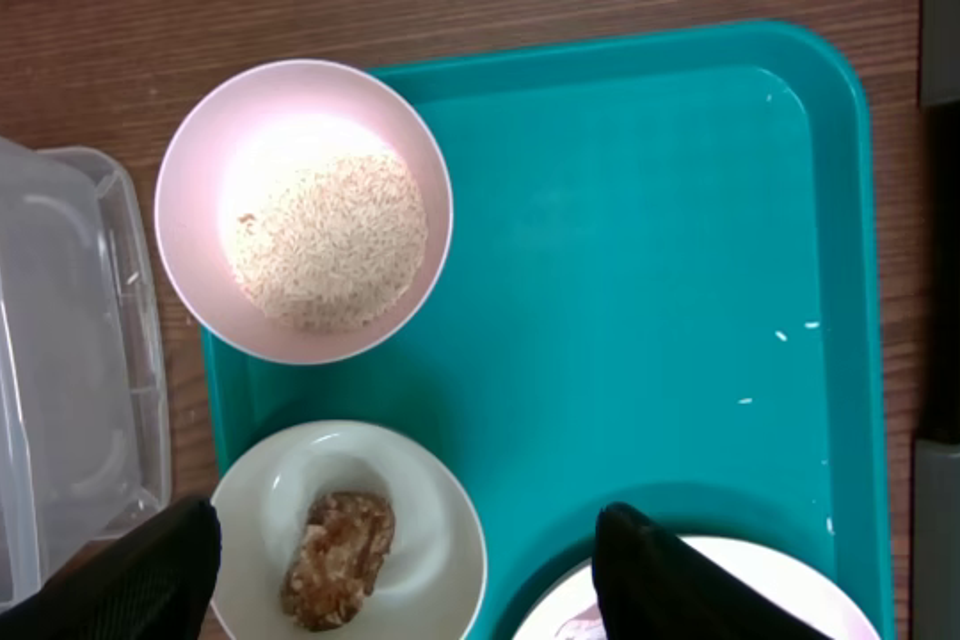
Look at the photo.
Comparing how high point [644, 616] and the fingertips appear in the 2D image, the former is lower.
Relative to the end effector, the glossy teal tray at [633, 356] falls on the right.
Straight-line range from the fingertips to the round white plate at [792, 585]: 25.7 cm.
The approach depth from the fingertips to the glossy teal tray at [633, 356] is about 16.7 cm.
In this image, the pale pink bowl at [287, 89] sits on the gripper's left.
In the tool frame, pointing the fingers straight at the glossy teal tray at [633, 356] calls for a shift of 10.6 cm right and 6.2 cm down.
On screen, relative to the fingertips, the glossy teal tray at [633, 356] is higher.
